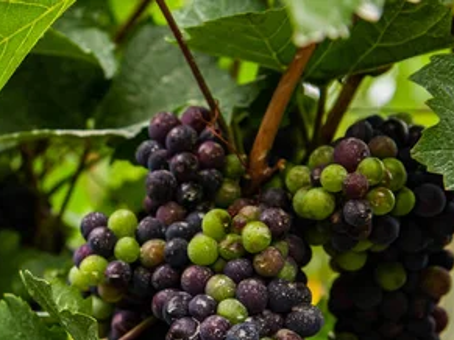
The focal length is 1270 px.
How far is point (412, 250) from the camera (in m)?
0.516
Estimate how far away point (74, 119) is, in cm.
63.4
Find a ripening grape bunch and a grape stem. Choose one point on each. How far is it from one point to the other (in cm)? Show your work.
Ripening grape bunch: pixel (209, 290), depth ≈ 47.0 cm
Grape stem: pixel (276, 116), depth ≈ 49.5 cm
Offset in the image plane ≈ 7.5 cm
Depth offset = 49.5 − 47.0 = 2.5 cm
Distance = √(offset in the image plane² + depth offset²) = √(7.5² + 2.5²) = 7.9 cm
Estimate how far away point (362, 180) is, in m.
0.473
